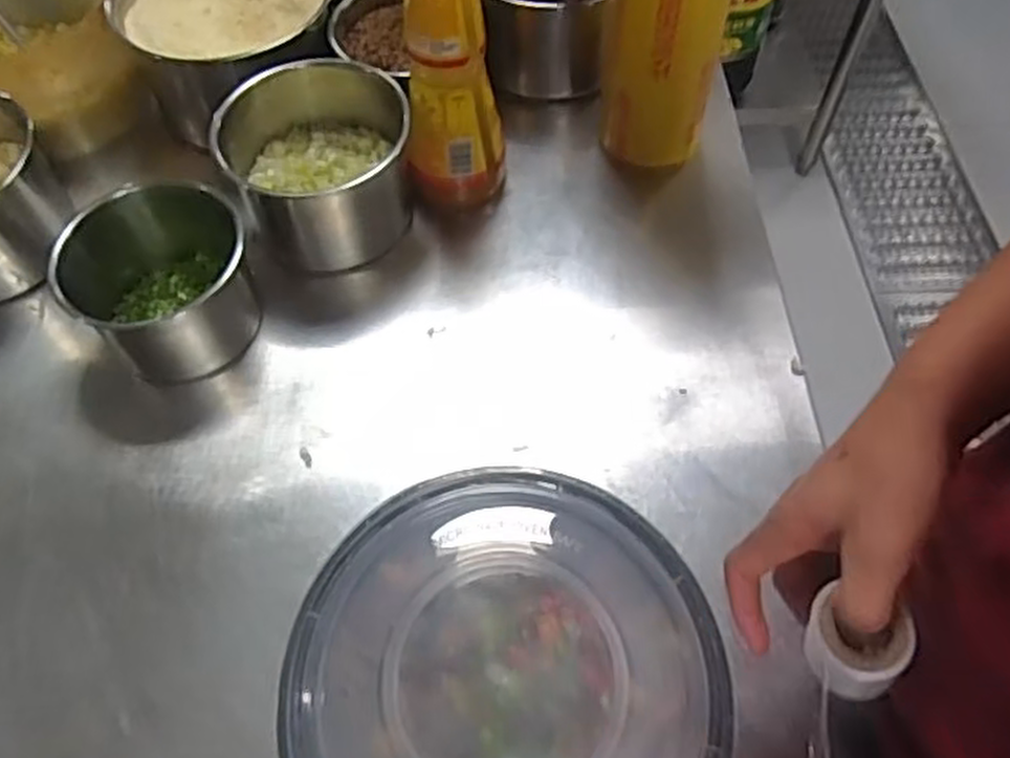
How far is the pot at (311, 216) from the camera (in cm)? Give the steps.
Edges: (314, 58), (312, 276)
Actual span ≈ 18.3 cm
Apparent span = √((314 − 312)² + (276 − 58)²) = 218 px
Focal length ≈ 830 px
Distance from the camera = focal length × actual span / apparent span = 830 × 18.3 / 218 = 69.7 cm
